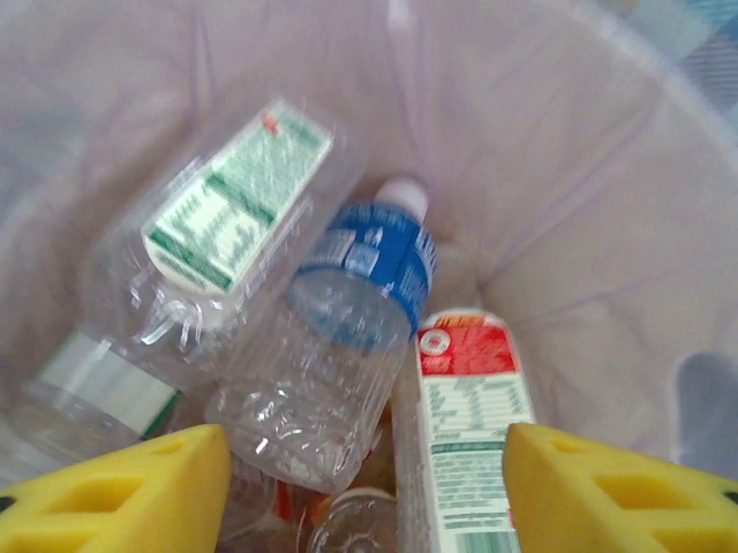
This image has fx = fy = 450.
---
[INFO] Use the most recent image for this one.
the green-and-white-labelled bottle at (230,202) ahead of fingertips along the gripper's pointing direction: 8 cm.
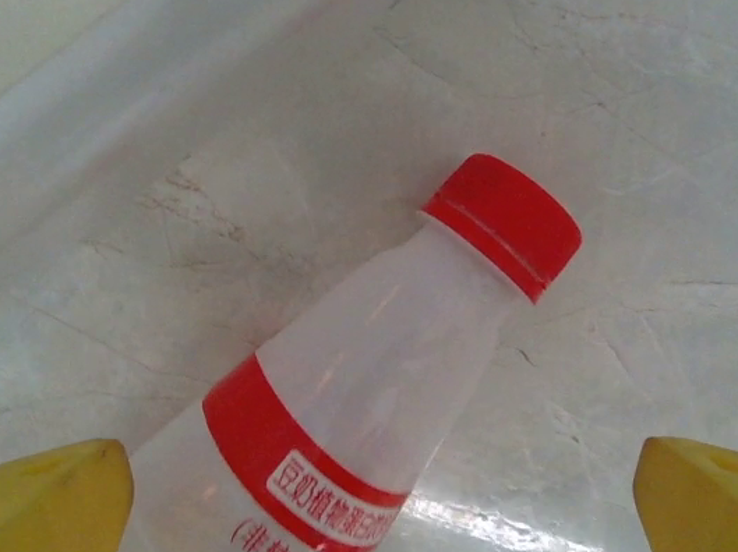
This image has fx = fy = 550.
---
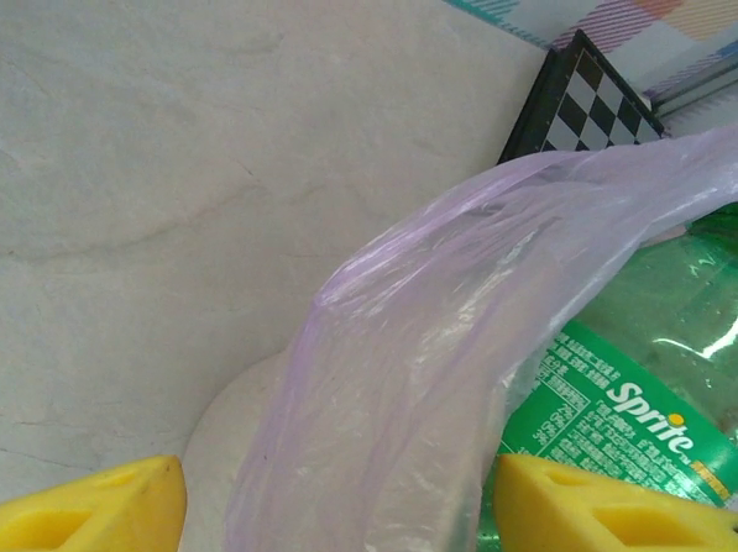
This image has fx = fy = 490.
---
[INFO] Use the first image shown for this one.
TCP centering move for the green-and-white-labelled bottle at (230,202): 4 cm to the left; 3 cm up.
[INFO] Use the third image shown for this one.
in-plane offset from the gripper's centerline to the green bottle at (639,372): 6 cm to the right; 2 cm up.
